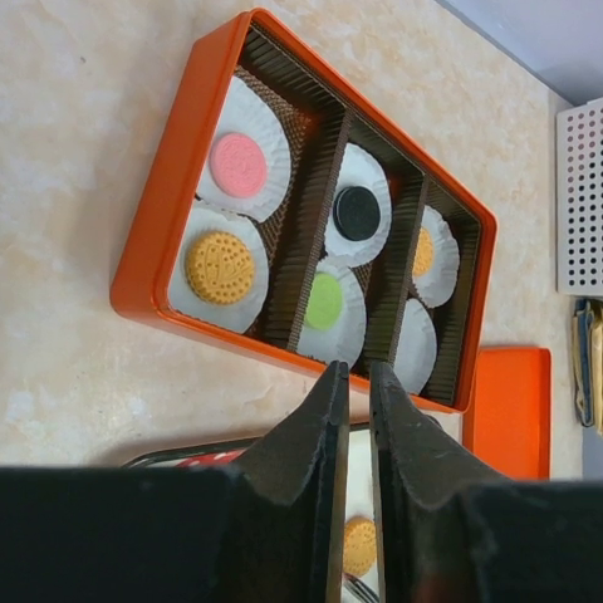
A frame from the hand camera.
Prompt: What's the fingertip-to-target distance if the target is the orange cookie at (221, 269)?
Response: 23.0 cm

